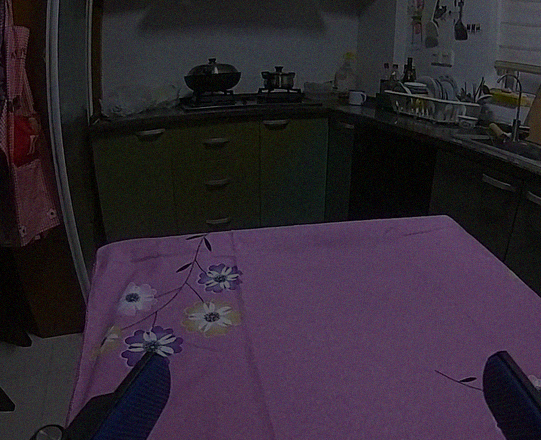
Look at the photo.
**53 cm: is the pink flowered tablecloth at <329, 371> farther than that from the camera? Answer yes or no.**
no

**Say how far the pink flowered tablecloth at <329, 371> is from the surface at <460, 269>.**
30.1 cm

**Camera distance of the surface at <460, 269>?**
53.0 cm

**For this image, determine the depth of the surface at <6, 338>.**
138.4 cm

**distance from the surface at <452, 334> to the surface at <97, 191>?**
187.3 cm

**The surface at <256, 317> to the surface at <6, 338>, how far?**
159.1 cm

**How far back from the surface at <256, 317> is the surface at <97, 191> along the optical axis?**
141.9 cm

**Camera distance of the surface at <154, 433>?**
28.8 cm

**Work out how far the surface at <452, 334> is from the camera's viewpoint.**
39.7 cm

